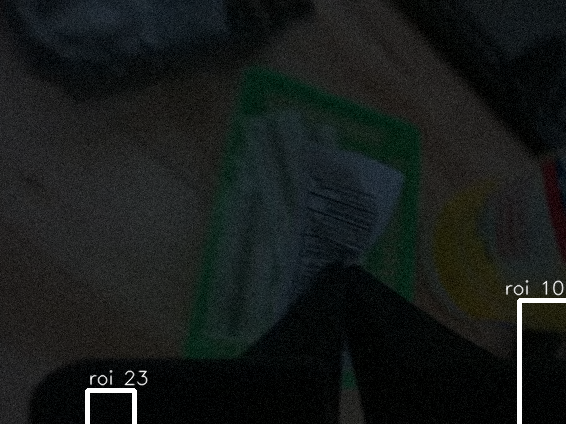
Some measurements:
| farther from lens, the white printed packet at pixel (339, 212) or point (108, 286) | point (108, 286) |
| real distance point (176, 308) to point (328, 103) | 15.4 cm |
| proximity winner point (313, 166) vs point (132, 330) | point (313, 166) |
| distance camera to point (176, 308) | 21.4 cm |
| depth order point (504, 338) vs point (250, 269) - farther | point (504, 338) |
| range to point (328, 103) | 24.5 cm |
